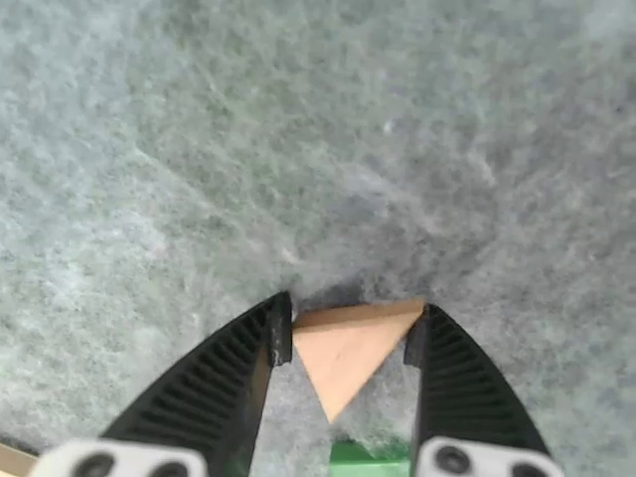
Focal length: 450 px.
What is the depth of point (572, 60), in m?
0.094
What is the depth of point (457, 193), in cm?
10.7
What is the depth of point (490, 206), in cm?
10.7
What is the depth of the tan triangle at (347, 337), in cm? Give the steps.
Real size ≈ 2.2 cm
Edges: (316, 311), (380, 364)
Size in the image = √((380 − 316)² + (364 − 311)²) = 83 px
Distance from the camera = focal length × real size / size in the image = 450 × 2.2 / 83 = 11.9 cm
